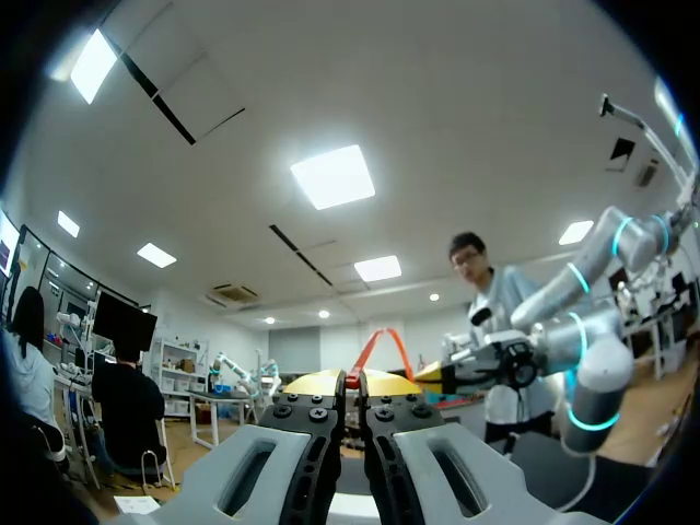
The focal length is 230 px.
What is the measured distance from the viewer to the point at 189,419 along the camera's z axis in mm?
2848

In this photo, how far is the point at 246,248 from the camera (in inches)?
107.69

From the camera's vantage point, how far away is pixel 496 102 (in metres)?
1.161

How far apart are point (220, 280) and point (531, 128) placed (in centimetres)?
458.2

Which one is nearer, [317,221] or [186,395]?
[317,221]

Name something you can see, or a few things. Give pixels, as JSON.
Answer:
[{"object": "tape", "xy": [398, 349]}]

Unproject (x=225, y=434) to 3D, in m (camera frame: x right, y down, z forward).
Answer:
(-2.073, 2.640, 2.587)

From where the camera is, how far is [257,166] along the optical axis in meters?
1.680

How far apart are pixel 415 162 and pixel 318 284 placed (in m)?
2.584

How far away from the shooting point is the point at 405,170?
1867 millimetres

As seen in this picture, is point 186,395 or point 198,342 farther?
point 198,342

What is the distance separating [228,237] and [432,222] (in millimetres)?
2432

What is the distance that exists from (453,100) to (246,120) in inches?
58.83

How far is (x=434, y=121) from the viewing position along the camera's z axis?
1421mm

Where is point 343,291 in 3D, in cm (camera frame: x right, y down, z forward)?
(-19.8, 37.6, 412.0)

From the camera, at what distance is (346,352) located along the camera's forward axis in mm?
5154

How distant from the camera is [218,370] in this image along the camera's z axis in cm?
223.0

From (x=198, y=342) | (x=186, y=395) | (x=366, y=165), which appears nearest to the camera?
(x=366, y=165)
